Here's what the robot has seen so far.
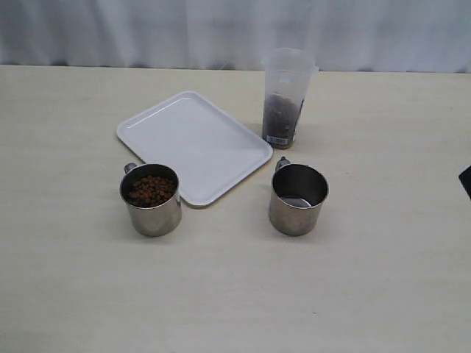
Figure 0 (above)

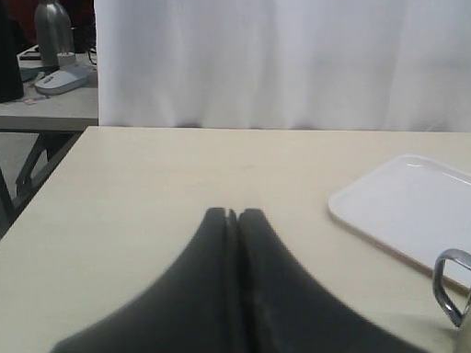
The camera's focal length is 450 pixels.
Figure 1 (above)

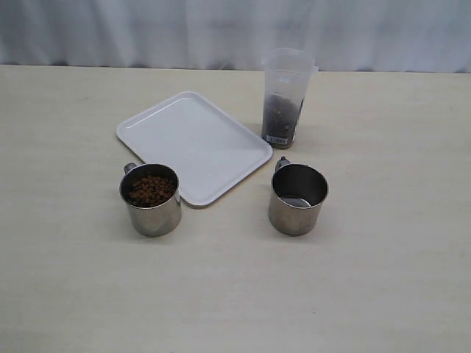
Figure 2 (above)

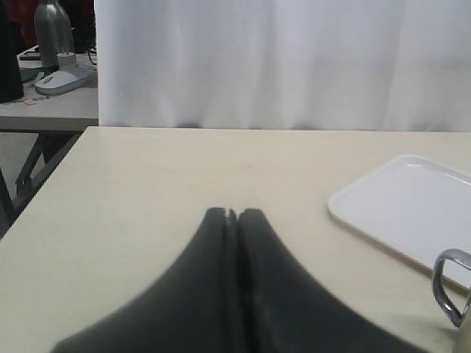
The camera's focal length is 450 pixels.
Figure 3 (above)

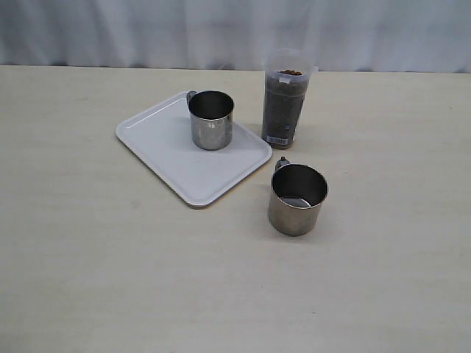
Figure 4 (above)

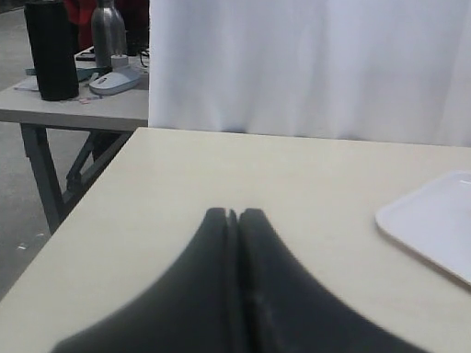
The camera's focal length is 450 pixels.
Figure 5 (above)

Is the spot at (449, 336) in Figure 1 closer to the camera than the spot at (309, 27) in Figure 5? yep
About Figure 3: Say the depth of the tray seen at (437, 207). 525 mm
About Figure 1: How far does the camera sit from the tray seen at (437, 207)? 524 mm
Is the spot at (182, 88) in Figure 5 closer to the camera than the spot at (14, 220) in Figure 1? yep
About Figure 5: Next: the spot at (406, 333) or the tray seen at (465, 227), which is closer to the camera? the spot at (406, 333)
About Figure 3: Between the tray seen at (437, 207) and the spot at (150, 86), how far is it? 442 mm
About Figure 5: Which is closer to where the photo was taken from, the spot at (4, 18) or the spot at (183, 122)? the spot at (183, 122)
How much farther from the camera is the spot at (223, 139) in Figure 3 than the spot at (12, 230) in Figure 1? 197 mm
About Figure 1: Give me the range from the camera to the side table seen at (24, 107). 864 mm
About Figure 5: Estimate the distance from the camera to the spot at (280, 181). 600 mm
